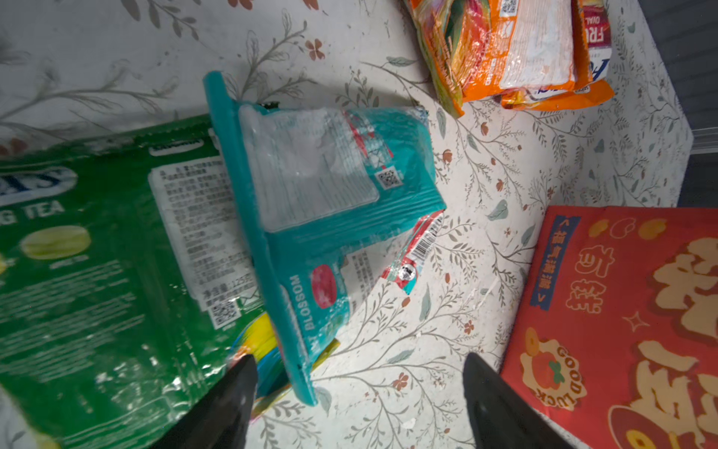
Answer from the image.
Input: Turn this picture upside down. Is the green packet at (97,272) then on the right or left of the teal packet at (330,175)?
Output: Right
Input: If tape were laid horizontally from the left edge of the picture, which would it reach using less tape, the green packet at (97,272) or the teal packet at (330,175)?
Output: The green packet
